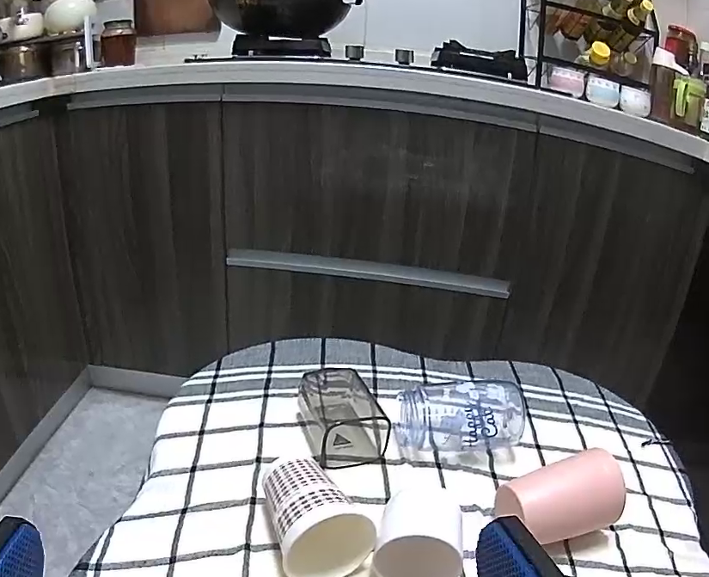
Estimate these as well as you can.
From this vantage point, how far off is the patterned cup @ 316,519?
Somewhere near 33.1cm.
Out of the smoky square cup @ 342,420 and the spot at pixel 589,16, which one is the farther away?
the spot at pixel 589,16
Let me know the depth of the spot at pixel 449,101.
It's about 91.1cm away.
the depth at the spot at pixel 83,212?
It's 104.8cm away.
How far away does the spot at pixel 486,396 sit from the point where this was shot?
Estimated at 48.6cm.
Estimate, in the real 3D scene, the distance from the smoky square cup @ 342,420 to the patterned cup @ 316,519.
About 20.3cm, straight-line.
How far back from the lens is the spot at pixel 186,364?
Roughly 119.8cm from the viewpoint.
